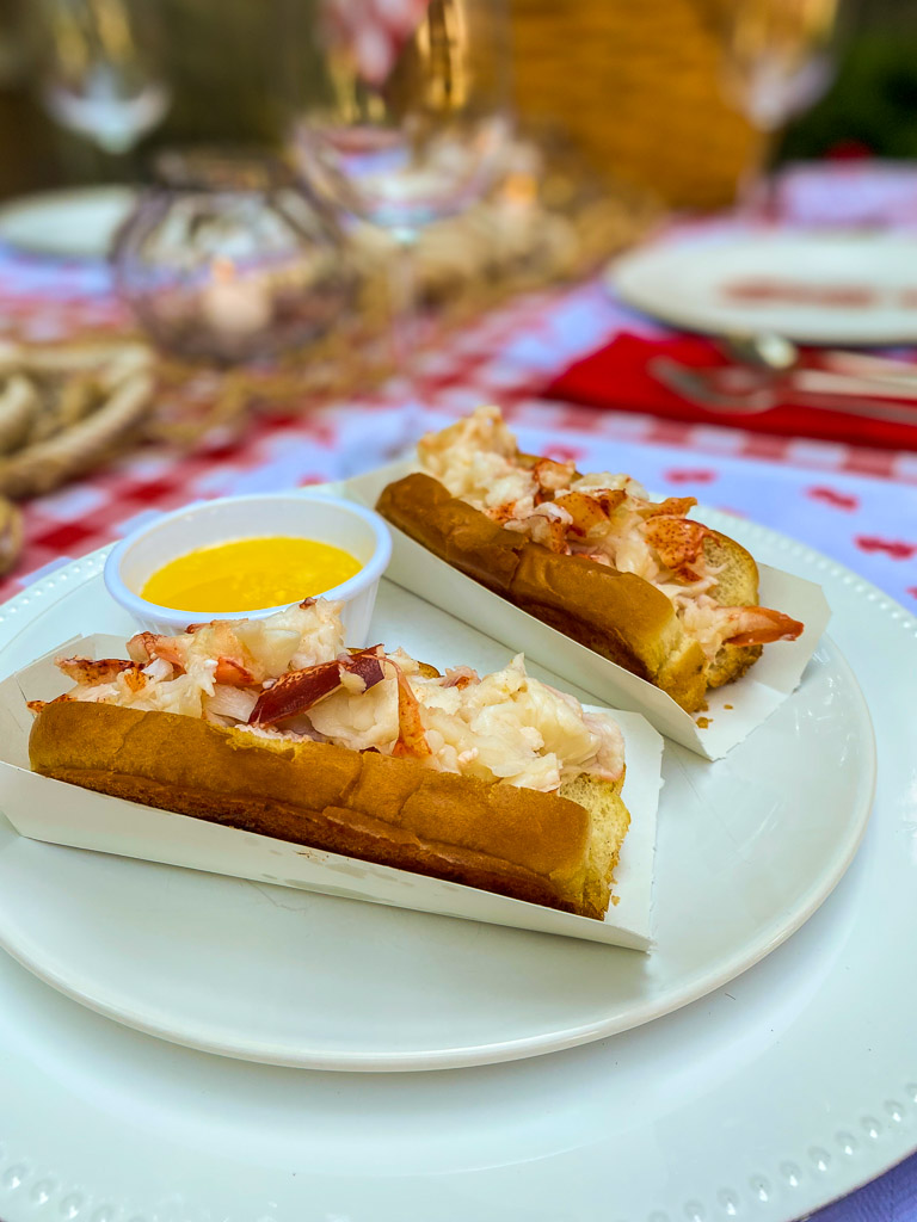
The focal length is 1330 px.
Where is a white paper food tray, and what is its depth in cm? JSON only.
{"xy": [597, 670], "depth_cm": 34.9}
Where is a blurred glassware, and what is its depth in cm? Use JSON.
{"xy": [231, 258], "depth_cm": 58.1}
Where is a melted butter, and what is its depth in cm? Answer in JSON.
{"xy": [248, 574], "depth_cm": 38.7}
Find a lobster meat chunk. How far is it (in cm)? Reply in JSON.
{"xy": [315, 685], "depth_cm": 30.8}
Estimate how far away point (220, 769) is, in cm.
30.3
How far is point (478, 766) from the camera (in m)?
0.303
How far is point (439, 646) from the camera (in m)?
0.376
